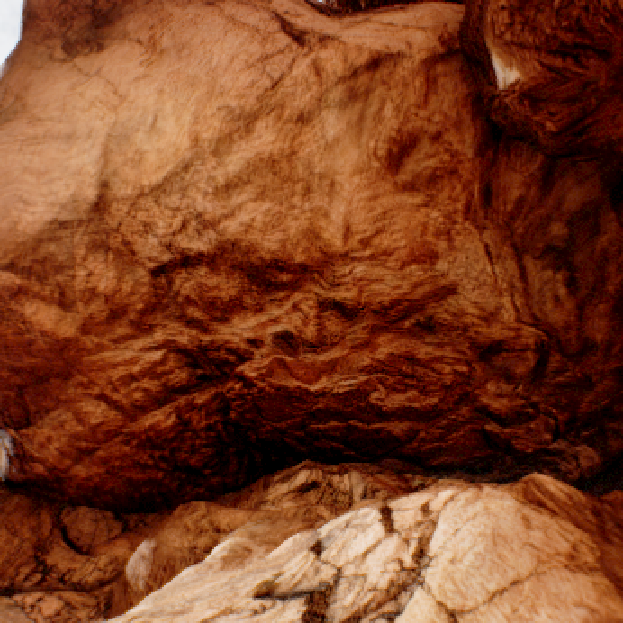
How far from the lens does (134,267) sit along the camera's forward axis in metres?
15.7

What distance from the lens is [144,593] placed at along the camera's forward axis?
14516 millimetres

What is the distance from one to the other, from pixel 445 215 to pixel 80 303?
10080 millimetres

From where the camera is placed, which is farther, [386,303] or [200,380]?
[200,380]

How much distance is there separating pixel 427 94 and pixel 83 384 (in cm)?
1290

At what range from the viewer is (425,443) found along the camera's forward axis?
1822 cm

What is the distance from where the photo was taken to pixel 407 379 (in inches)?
651

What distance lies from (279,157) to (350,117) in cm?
213

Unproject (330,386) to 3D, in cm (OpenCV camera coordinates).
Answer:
(57, 217, 1694)

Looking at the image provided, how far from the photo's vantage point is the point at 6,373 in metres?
17.4

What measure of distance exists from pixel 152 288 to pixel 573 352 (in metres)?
11.6

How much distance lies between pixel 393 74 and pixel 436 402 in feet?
30.6

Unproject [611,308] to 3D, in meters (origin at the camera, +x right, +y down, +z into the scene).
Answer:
(7.85, -0.09, 14.89)

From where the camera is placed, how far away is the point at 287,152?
570 inches

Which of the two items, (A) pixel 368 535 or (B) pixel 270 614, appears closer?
(B) pixel 270 614

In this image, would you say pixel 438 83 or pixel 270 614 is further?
pixel 438 83

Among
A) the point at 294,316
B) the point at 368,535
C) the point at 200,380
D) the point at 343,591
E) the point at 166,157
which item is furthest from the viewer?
the point at 200,380

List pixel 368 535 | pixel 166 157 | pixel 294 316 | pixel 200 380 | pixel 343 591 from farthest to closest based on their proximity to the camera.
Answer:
pixel 200 380 > pixel 294 316 > pixel 166 157 > pixel 368 535 > pixel 343 591

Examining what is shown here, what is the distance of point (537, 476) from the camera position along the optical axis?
303 inches

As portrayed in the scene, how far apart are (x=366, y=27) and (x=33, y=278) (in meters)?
11.8

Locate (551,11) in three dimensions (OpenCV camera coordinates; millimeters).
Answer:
(5510, -6876, 12994)

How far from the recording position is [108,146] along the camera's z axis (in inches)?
581

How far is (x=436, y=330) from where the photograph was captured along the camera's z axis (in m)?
15.5
